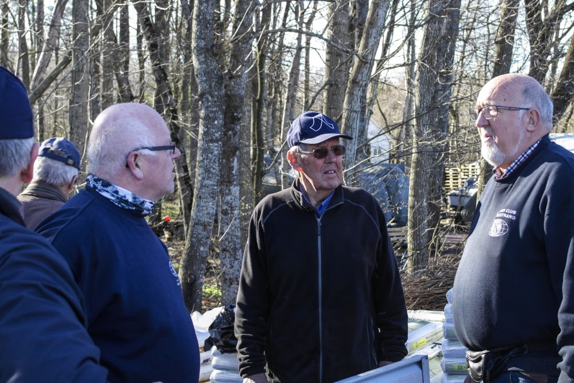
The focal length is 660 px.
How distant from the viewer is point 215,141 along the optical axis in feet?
26.7

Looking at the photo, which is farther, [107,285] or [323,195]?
[323,195]

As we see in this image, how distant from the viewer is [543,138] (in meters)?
3.25

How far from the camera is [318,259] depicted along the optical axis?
11.8ft

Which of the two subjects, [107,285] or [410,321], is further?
[410,321]

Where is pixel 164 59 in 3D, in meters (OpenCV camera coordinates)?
(-3.04, -3.27, 16.22)

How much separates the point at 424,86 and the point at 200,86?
428 centimetres

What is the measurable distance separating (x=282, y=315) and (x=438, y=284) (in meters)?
4.67

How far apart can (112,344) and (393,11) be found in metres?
11.7

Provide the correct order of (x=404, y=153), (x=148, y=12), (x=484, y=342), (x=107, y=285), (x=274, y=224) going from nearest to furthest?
1. (x=107, y=285)
2. (x=484, y=342)
3. (x=274, y=224)
4. (x=404, y=153)
5. (x=148, y=12)

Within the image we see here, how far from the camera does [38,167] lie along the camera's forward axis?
4.42m

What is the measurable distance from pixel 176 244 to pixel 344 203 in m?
13.8

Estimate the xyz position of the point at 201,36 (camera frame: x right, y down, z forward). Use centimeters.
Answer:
(-104, -189, 799)

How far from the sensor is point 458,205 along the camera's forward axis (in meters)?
20.7

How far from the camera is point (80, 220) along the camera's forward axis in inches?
94.1

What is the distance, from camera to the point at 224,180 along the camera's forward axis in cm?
891

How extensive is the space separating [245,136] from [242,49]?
6073 mm

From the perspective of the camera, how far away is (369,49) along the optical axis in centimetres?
874

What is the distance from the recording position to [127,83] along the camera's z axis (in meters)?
15.3

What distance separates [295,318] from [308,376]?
322 millimetres

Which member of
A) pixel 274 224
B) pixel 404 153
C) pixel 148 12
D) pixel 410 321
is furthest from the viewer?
pixel 148 12

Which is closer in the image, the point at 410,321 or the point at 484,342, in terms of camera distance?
the point at 484,342

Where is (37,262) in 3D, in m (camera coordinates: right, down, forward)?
(-0.61, 0.17, 1.58)
